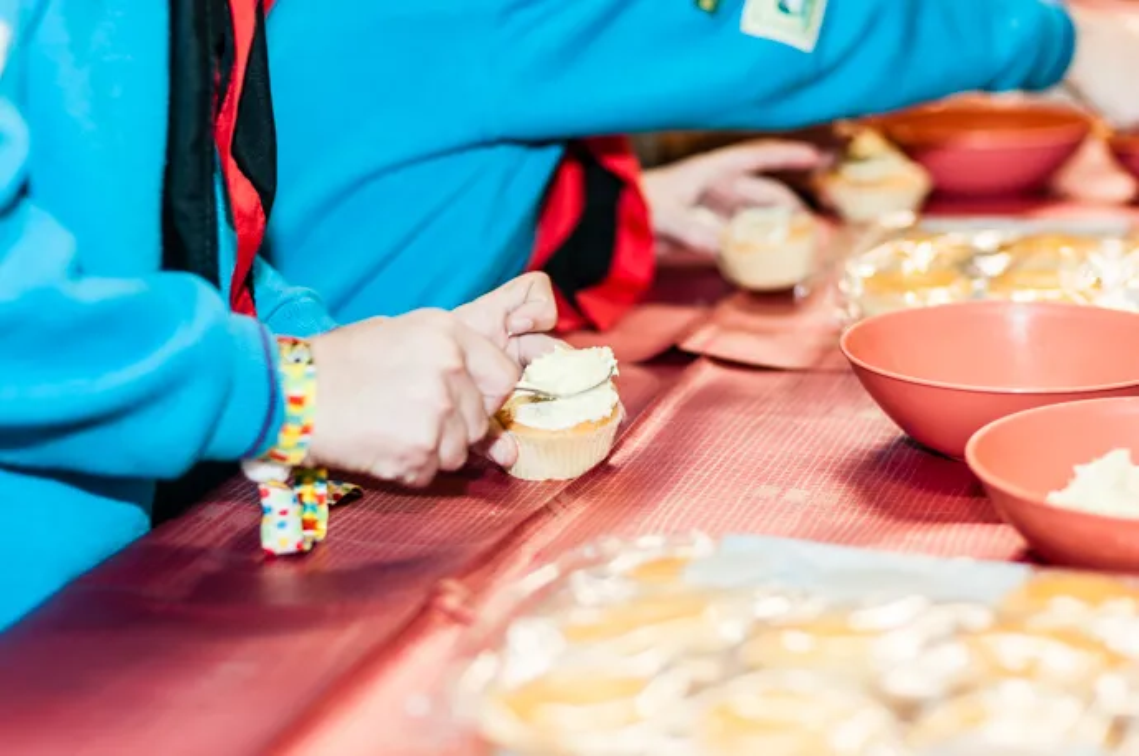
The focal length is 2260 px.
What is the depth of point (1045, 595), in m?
0.918
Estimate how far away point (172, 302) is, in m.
0.958
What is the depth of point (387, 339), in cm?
100.7
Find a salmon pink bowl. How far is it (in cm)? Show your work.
Position in the image: (987, 144)
Endpoints: (870, 122), (1080, 144)
Size in the image = sqrt((1080 - 870)**2 + (144 - 122)**2) = 211 px
Physical size ~ 16.5 cm
Depth = focal length * physical size / size in the image = 2260 * 16.5 / 211 = 176.7 cm
